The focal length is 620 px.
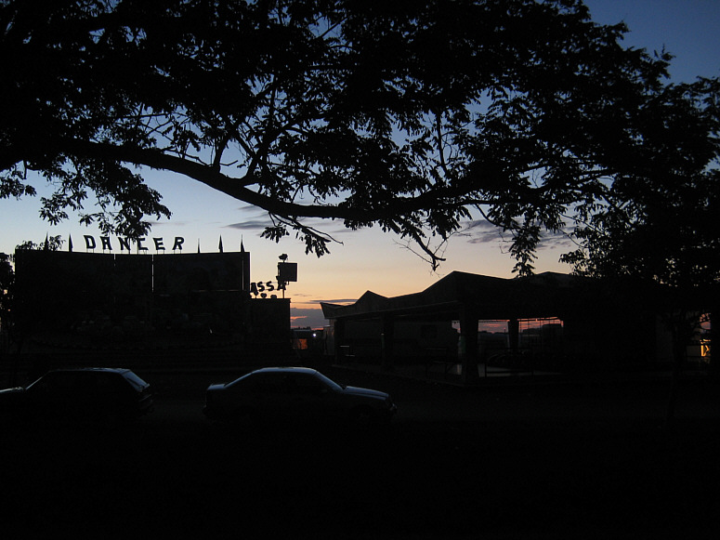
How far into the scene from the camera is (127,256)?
67.9m

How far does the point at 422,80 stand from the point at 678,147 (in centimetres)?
372

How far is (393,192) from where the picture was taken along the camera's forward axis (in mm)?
9491

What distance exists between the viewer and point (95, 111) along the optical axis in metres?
10.3

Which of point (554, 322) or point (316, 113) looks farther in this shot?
point (554, 322)

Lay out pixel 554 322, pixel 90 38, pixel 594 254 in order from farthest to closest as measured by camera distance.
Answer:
1. pixel 554 322
2. pixel 594 254
3. pixel 90 38

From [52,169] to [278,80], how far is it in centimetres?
524

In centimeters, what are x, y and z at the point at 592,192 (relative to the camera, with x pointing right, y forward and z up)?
(329, 875, 109)

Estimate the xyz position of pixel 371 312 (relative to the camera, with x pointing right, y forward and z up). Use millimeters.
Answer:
(579, 32120, -2200)

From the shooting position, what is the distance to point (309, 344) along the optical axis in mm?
52103

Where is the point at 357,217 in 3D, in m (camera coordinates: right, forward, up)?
(-0.04, 8.89, 0.74)

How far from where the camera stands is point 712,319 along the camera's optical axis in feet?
40.7

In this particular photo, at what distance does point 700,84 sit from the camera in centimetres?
889

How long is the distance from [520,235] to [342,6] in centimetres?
430

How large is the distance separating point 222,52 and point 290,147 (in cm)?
162

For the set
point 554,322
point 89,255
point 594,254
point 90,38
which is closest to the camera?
point 90,38

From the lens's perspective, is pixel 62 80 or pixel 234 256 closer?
pixel 62 80

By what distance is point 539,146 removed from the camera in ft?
28.4

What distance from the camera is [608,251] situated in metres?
12.5

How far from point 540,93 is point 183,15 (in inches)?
201

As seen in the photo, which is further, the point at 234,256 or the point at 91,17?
the point at 234,256

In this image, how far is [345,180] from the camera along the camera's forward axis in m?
10.0

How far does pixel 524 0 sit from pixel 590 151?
2390 mm
